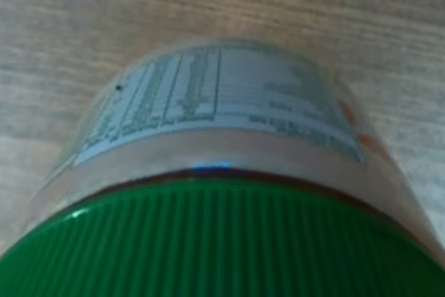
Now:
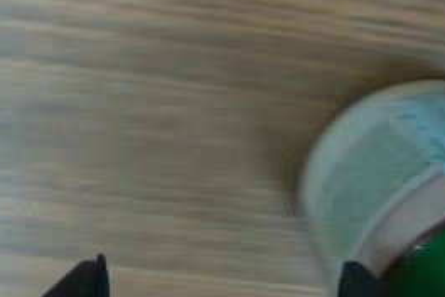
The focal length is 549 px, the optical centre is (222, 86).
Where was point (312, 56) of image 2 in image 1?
out of view
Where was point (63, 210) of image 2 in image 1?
out of view
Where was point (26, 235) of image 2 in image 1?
out of view
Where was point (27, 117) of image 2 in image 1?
out of view
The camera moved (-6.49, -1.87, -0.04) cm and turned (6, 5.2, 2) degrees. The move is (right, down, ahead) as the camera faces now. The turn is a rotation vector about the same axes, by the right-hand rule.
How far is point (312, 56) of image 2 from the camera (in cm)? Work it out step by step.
In image 1: out of view, so can't triangulate
Depth: about 15.0 cm
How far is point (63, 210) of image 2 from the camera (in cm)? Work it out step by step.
In image 1: out of view, so can't triangulate
Depth: about 16.5 cm
